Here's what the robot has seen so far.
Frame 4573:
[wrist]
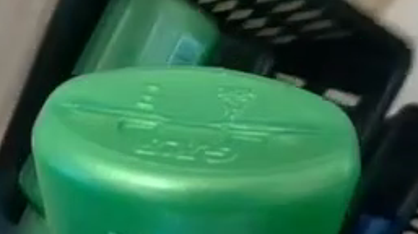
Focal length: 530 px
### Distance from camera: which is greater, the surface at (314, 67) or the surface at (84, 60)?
The surface at (314, 67).

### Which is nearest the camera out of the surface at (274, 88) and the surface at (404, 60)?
The surface at (274, 88).

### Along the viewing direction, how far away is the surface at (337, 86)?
19.5 cm.

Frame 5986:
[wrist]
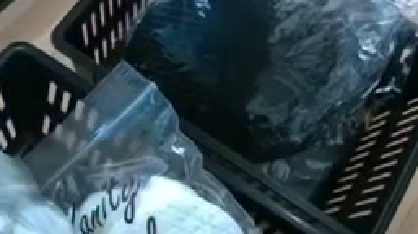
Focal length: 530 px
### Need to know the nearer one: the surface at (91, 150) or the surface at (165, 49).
The surface at (91, 150).

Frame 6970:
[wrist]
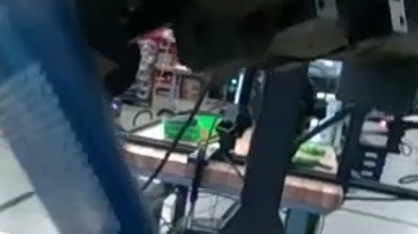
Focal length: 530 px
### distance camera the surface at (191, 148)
188.1 cm.

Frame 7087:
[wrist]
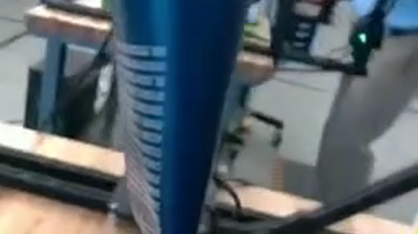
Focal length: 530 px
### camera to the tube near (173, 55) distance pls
9.1 cm.

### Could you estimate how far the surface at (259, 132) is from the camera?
341.5 cm.

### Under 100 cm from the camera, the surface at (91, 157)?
Yes.

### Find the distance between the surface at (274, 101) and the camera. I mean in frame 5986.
25.4 cm.

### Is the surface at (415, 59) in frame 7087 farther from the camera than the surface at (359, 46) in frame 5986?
Yes.

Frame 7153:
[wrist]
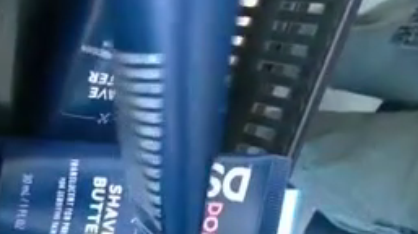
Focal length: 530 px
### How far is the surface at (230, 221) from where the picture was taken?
16.2 cm.

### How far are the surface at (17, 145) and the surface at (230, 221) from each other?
6.9 cm.

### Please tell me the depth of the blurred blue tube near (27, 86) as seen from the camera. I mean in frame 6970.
8.8 cm.

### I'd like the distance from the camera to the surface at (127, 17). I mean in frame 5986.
26.8 cm.

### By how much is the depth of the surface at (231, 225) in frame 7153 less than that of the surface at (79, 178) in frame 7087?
54.6 cm.

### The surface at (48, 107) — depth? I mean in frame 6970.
9.0 cm.

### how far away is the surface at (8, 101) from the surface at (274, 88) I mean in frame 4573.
12.0 cm.

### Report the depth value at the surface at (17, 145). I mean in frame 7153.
15.2 cm.

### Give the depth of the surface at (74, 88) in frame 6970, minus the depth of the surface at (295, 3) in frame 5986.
-15.1 cm.

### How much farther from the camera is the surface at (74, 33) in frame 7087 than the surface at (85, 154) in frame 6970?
169.3 cm.

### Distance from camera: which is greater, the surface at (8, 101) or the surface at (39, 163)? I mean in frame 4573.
The surface at (8, 101).

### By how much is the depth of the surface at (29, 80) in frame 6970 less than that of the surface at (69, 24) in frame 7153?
7.6 cm.

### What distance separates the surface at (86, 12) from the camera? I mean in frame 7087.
194.0 cm.

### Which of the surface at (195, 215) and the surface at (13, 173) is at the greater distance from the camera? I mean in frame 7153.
The surface at (13, 173).

